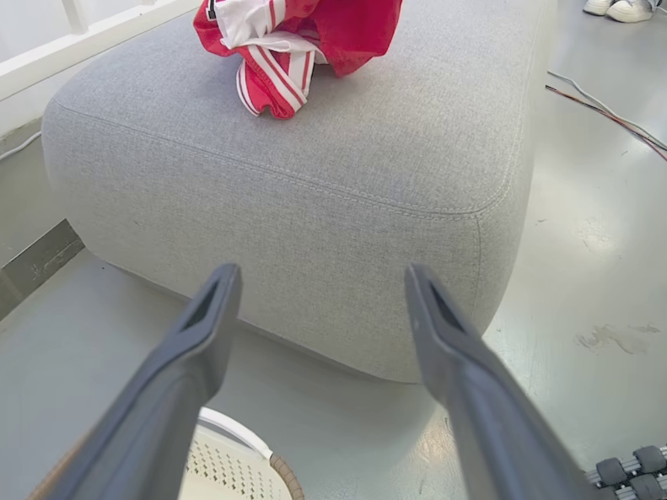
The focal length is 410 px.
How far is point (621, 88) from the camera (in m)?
1.267
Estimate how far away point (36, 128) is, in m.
0.880
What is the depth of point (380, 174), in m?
0.350
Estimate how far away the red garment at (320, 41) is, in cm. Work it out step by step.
True size ≈ 17.0 cm
Opposite edges: (201, 41), (389, 41)
Apparent size = 389 − 201 = 188 px
Depth = focal length × true size / apparent size = 410 × 17.0 / 188 = 37.1 cm
